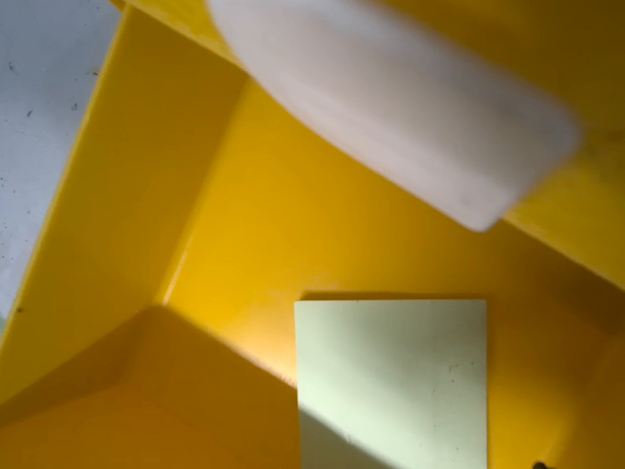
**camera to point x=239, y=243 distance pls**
It's about 16.1 cm away.

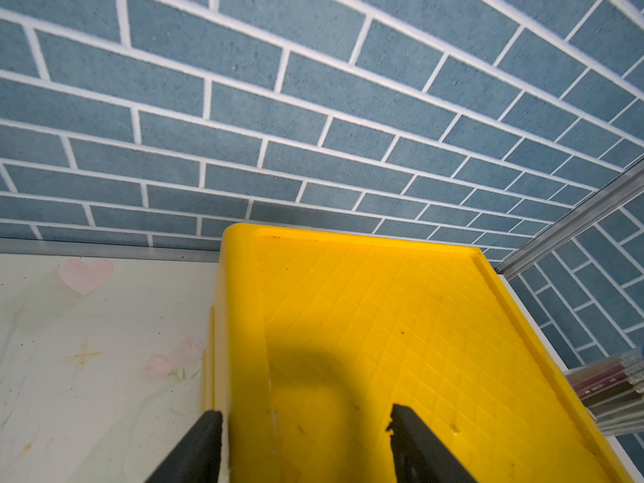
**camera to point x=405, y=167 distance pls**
It's about 38.5 cm away.

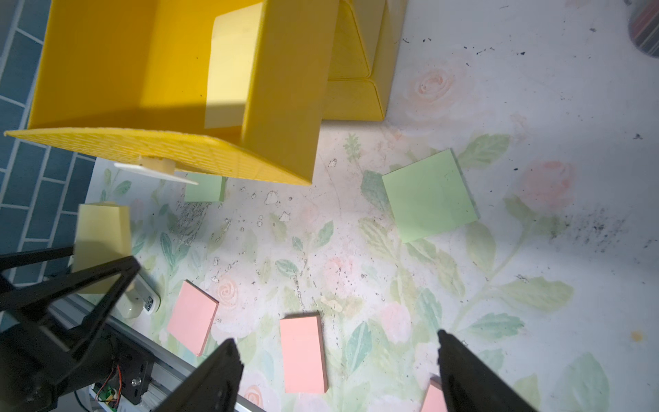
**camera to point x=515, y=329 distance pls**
It's about 21.2 cm away.

